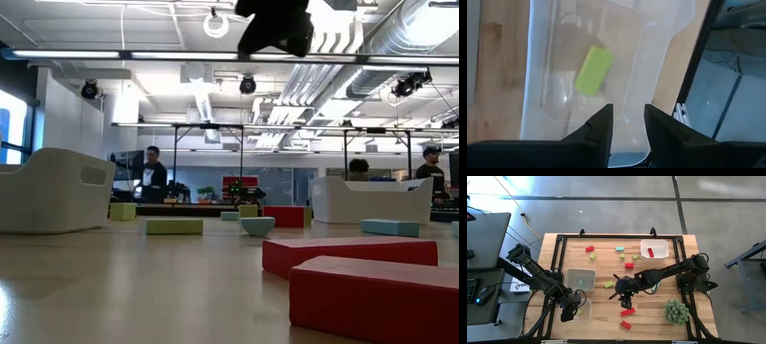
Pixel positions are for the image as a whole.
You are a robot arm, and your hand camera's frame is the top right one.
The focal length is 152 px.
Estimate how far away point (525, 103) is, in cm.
19.4
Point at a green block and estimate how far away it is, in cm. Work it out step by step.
Location: (593, 70)
Endpoints: (583, 94), (604, 48)
Apparent span = √((604 − 583)² + (94 − 48)²) = 51 px
Real span ≈ 7.1 cm
Depth = focal length × real span / apparent span = 152 × 7.1 / 51 = 21.2 cm
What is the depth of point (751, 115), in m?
1.425
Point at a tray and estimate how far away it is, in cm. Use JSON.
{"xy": [538, 70], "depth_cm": 18.6}
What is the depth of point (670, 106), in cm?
27.2
